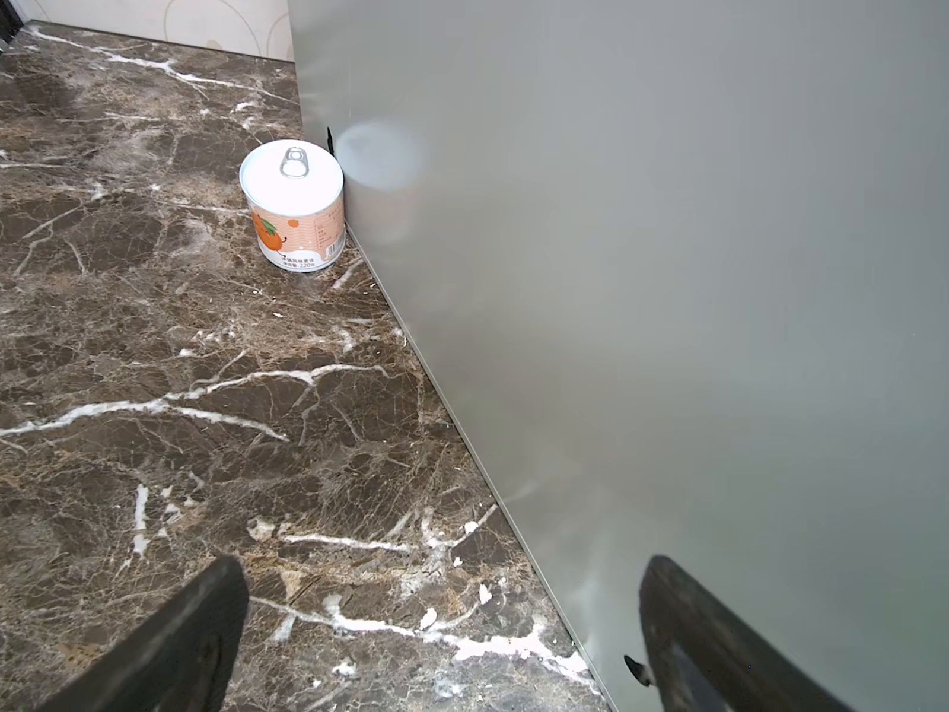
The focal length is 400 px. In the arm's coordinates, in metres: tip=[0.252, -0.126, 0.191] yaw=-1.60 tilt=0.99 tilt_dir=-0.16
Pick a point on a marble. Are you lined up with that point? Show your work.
Marble: pixel (92, 401)
Going straight down, the gripper lands at: (381, 593)
Offset right in the image ~ -0.202 m
Offset up in the image ~ 0.108 m
Image right, in the arm's axes = (cos(yaw), sin(yaw)) = (cos(-1.60), sin(-1.60)) = (-0.029, -1.000)
Image up, in the arm's axes = (-sin(yaw), cos(yaw)) = (1.000, -0.029)
Move = offset right * image right + offset up * image up = -0.202 * (-0.029, -1.000) + 0.108 * (1.000, -0.029) = (0.114, 0.199) m
Goal = tip + move = (0.252, -0.126) + (0.114, 0.199) = (0.366, 0.073) m
Distance to move = sqrt(0.114**2 + 0.199**2) = 0.229 m
Lined up (within 0.02 m)? 0.229 >= 0.02, so no
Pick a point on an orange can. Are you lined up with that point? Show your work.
Orange can: pixel (292, 209)
Going straight down, the gripper lands at: (381, 593)
Offset right in the image ~ -0.085 m
Offset up in the image ~ 0.234 m
Image right, in the arm's axes = (cos(yaw), sin(yaw)) = (cos(-1.60), sin(-1.60)) = (-0.029, -1.000)
Image up, in the arm's axes = (-sin(yaw), cos(yaw)) = (1.000, -0.029)
Move = offset right * image right + offset up * image up = -0.085 * (-0.029, -1.000) + 0.234 * (1.000, -0.029) = (0.236, 0.078) m
Goal = tip + move = (0.252, -0.126) + (0.236, 0.078) = (0.488, -0.048) m
Distance to move = sqrt(0.236**2 + 0.078**2) = 0.249 m
Lined up (within 0.02 m)? 0.249 >= 0.02, so no
